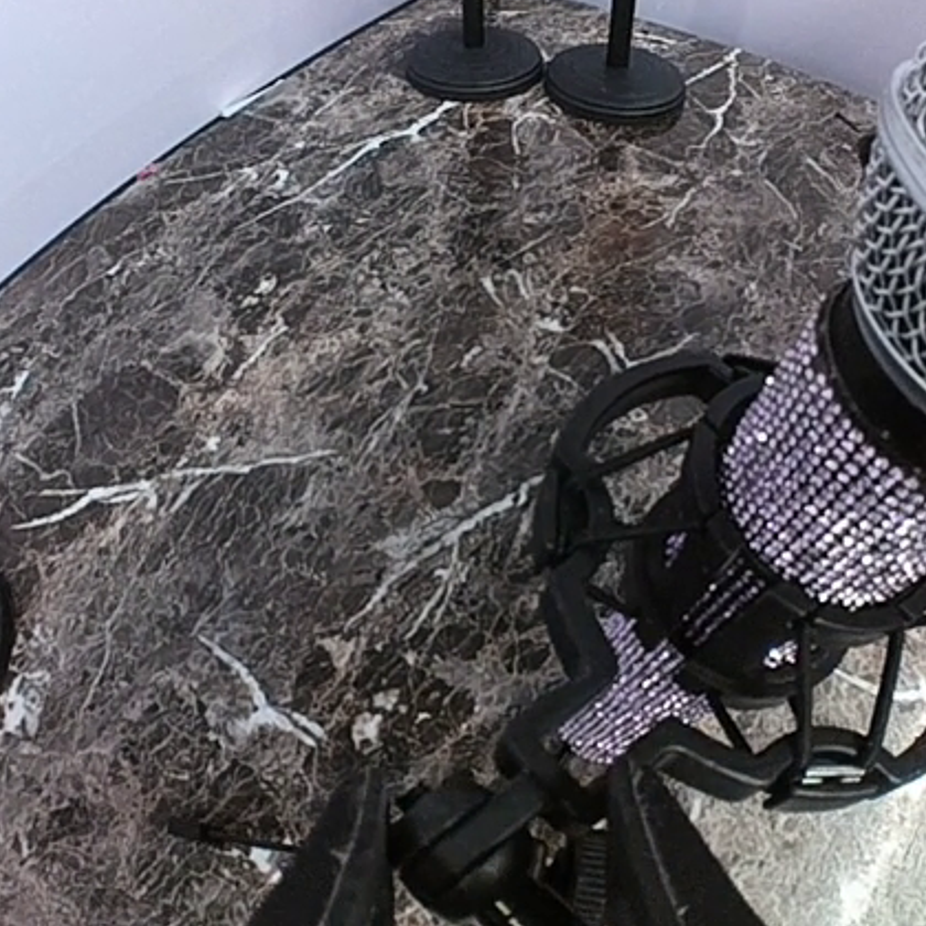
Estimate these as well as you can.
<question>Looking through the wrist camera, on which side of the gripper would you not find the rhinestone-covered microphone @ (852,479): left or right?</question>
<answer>left</answer>
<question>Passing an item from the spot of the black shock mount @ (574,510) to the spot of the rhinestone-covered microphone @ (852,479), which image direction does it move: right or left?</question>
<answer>right</answer>
